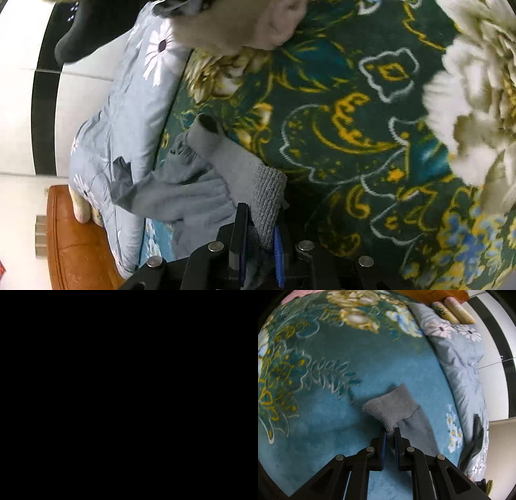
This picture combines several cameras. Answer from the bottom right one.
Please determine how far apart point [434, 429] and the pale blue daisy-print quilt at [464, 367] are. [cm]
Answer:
roughly 27.3 centimetres
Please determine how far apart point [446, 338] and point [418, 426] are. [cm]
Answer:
roughly 33.6 centimetres
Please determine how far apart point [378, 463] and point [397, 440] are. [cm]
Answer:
roughly 3.3 centimetres
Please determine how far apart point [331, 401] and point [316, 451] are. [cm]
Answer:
roughly 7.3 centimetres
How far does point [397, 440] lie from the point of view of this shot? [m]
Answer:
Maybe 0.091 metres.
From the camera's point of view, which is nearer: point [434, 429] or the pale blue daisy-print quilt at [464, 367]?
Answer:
Point [434, 429] is closest.
